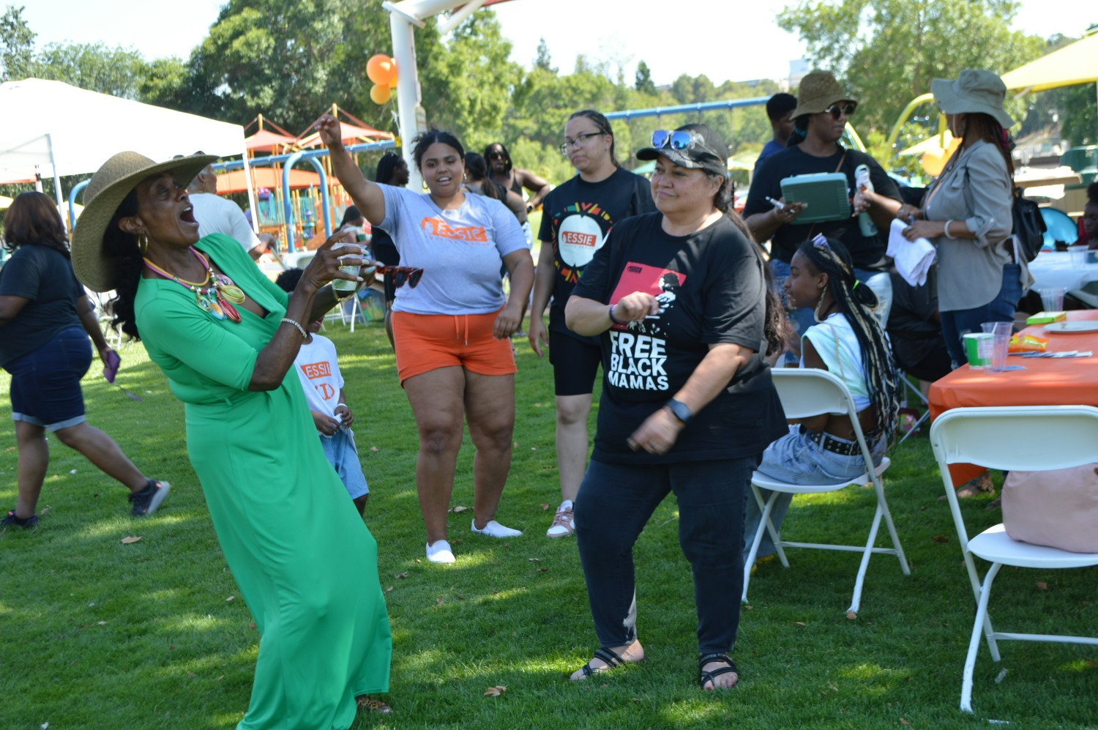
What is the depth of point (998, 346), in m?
3.618
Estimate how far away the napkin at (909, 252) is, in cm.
529.3
